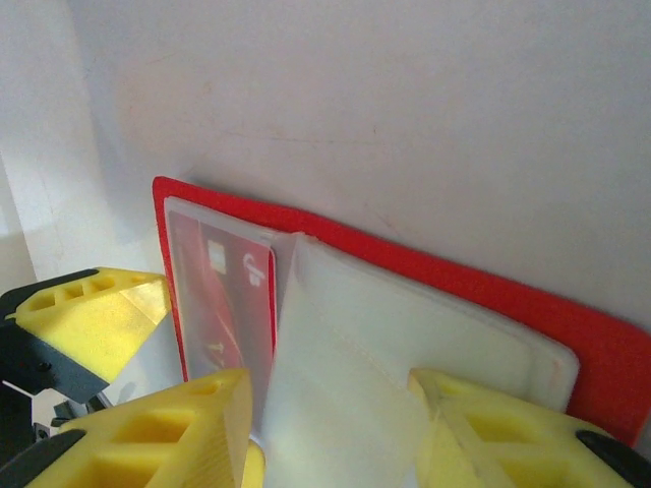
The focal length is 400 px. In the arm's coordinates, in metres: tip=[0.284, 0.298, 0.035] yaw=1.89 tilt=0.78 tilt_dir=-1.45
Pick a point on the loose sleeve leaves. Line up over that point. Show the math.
Loose sleeve leaves: at (407, 337)
Spot straight below the gripper: (368, 360)
Error right in the picture ≈ 0.010 m
Error up in the picture ≈ 0.010 m
Picture right, in the arm's axes = (cos(yaw), sin(yaw)) = (cos(1.89), sin(1.89)) = (-0.314, 0.949)
Picture up, in the arm's axes = (-sin(yaw), cos(yaw)) = (-0.949, -0.314)
Move = error right × picture right + error up × picture up = 0.010 × (-0.314, 0.949) + 0.010 × (-0.949, -0.314) = (-0.013, 0.006) m
New position = tip + move = (0.284, 0.298) + (-0.013, 0.006) = (0.271, 0.304) m
Distance to move = √((-0.013)² + 0.006²) = 0.014 m
Lined up to begin with (within 0.02 m)? 0.014 < 0.02, so yes
